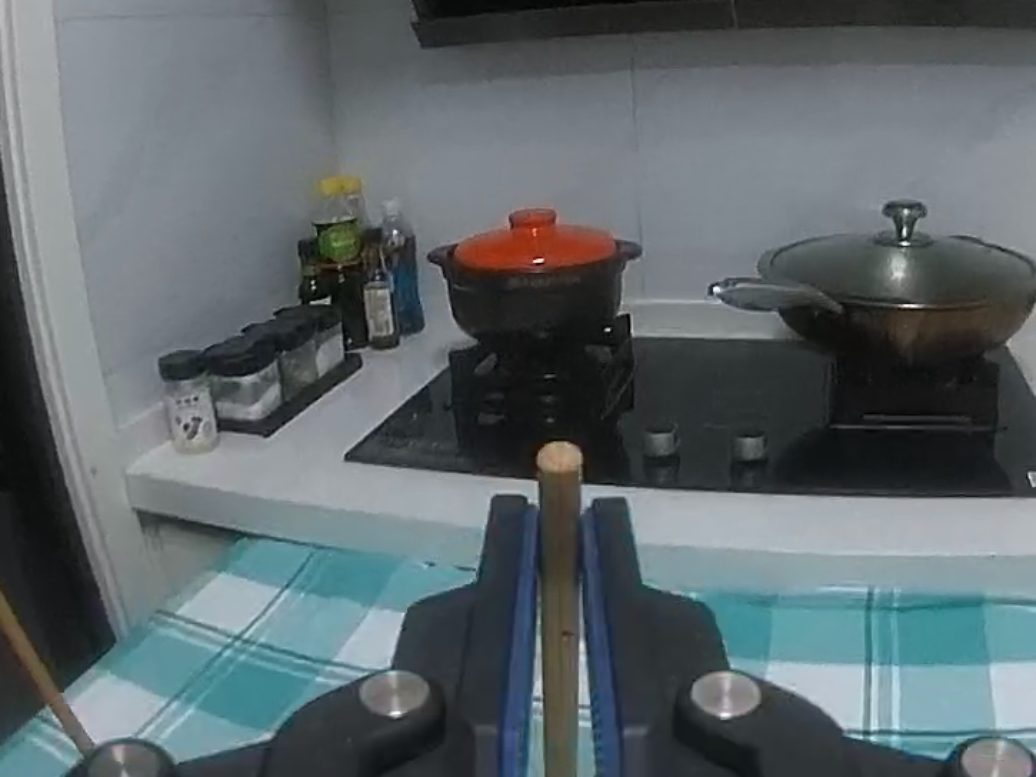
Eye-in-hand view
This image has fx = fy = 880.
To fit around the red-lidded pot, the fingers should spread 20.1 centimetres.
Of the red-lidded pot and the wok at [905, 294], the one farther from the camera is the red-lidded pot.
